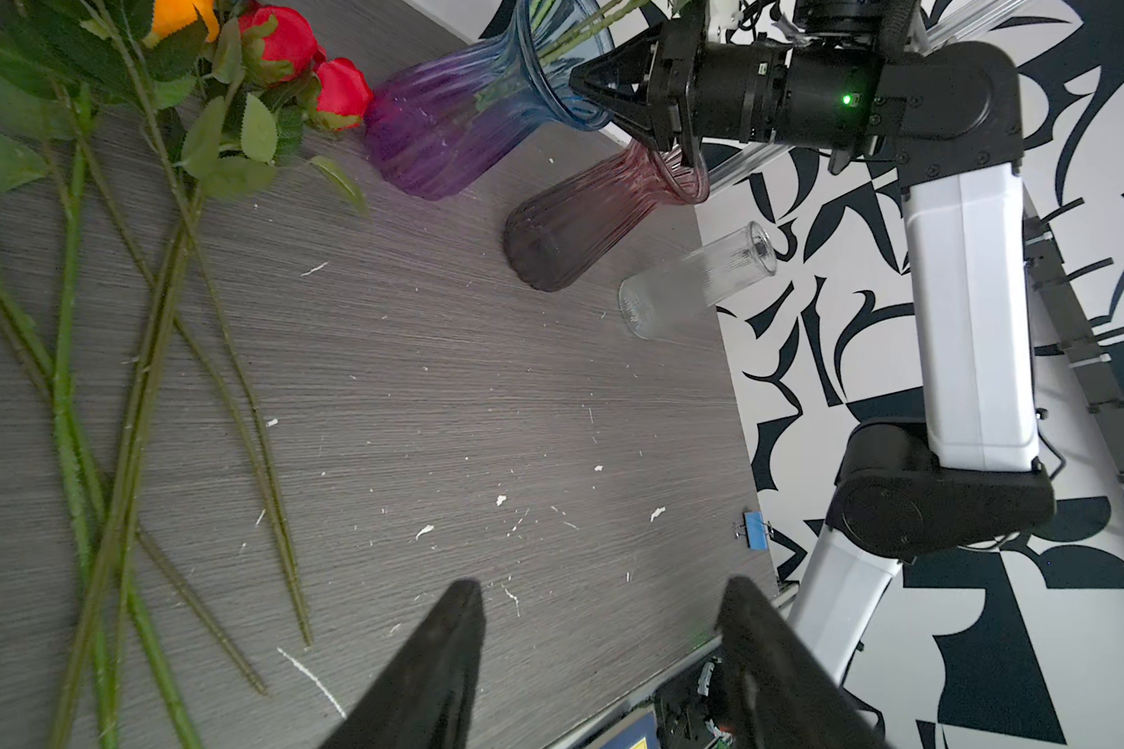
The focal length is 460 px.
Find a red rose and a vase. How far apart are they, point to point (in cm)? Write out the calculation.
Red rose: at (284, 52), depth ≈ 34.9 cm
Vase: at (574, 221), depth ≈ 47.2 cm
Difference across the image ≈ 23.2 cm
Depth difference = 47.2 − 34.9 = 12.3 cm
Distance = √(difference across the image² + depth difference²) = √(23.2² + 12.3²) = 26.3 cm
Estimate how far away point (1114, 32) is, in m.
0.599
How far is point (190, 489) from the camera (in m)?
0.278
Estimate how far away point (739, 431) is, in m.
0.804
